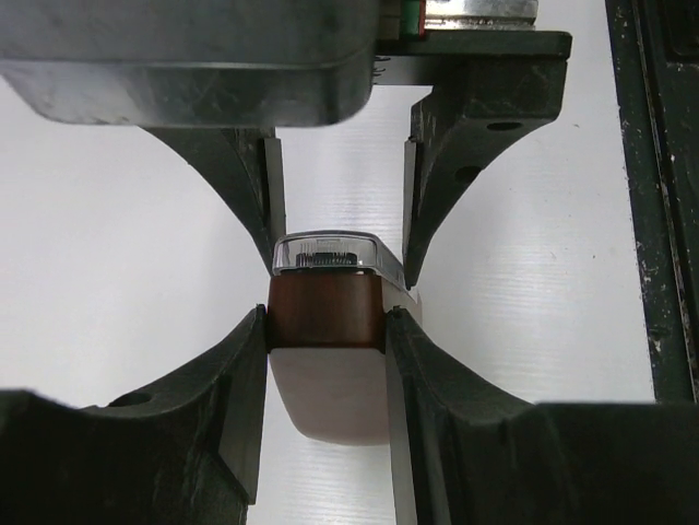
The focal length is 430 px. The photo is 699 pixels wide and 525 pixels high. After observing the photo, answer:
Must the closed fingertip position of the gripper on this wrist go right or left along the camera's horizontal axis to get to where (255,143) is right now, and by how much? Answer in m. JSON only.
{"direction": "left", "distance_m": 0.026}

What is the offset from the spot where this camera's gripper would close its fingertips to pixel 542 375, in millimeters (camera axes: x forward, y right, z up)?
(158, 143, -59)

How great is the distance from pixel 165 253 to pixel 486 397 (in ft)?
1.143

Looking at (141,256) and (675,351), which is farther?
(141,256)

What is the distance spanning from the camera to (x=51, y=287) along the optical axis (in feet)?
1.224

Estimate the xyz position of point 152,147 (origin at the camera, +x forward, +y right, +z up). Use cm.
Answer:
(40.7, -19.2, 11.5)

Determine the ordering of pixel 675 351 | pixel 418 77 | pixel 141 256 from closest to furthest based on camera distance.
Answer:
pixel 418 77 → pixel 675 351 → pixel 141 256

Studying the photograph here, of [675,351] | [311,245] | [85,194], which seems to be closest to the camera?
[311,245]

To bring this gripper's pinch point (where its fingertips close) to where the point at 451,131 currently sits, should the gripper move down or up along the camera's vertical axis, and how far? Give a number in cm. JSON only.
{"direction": "up", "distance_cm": 5.4}

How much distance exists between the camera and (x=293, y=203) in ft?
1.217

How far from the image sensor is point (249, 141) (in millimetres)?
133

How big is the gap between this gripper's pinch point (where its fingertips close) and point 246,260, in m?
0.227

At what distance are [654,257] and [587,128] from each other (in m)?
0.121

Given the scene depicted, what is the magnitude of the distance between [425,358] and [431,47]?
7.2cm

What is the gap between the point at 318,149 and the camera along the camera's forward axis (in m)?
0.385

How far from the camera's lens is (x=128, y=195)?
0.393m

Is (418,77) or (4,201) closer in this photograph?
(418,77)

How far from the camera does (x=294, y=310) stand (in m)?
0.138

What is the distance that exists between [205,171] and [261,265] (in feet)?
0.752

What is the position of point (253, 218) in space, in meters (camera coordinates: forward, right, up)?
(0.158, -0.036, 0.018)

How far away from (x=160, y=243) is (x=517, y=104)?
346 mm

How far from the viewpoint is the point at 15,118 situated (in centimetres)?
43.9

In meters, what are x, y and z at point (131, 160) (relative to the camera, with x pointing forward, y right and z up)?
(0.405, -0.211, 0.103)

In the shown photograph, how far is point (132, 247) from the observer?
1.232 feet

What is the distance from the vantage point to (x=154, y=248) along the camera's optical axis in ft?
1.222

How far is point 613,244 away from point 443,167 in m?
0.265

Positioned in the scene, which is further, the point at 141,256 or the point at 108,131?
the point at 108,131
